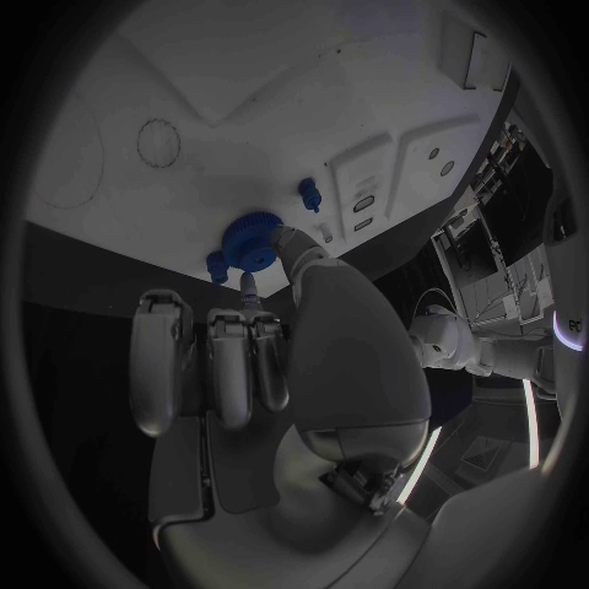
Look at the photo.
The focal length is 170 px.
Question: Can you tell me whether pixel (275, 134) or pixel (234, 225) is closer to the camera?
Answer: pixel (275, 134)

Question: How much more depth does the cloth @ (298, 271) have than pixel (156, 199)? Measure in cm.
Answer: I'd need a view that shows the cloth, and this one doesn't.

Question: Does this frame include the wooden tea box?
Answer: no

